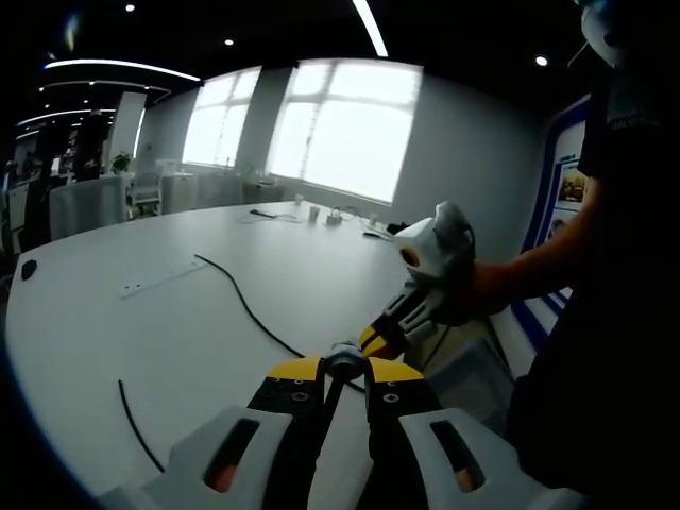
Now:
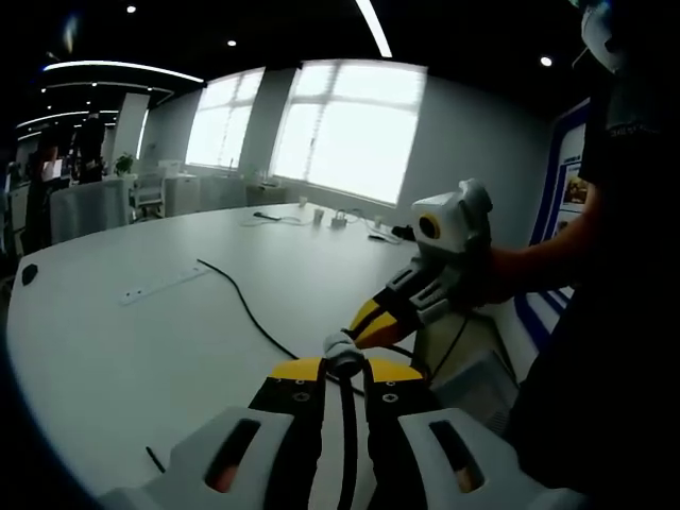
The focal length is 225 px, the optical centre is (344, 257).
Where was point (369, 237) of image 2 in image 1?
[364, 234]
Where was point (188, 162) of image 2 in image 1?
[185, 160]
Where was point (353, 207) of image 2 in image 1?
[348, 205]
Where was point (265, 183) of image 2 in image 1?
[261, 181]
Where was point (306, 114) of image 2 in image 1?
[302, 112]
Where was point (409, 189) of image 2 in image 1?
[404, 188]
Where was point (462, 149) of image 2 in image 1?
[458, 148]
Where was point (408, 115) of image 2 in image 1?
[404, 114]
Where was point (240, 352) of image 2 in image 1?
[238, 343]
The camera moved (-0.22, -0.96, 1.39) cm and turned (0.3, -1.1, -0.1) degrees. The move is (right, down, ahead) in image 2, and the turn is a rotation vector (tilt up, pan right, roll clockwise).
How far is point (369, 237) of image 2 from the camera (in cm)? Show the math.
Match in image 1: (364, 234)
Lens distortion: small
With the camera's turn undone = (364, 234) rotated by (-0.3, 1.1, 0.1) degrees = (368, 235)
Disparity in y = 235 − 237 = -2 px, too small to triangulate
Depth ≈ 143.1 cm
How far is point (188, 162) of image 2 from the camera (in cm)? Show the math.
Match in image 1: (185, 160)
Lens distortion: too large to triangulate
Depth ≈ 348.8 cm
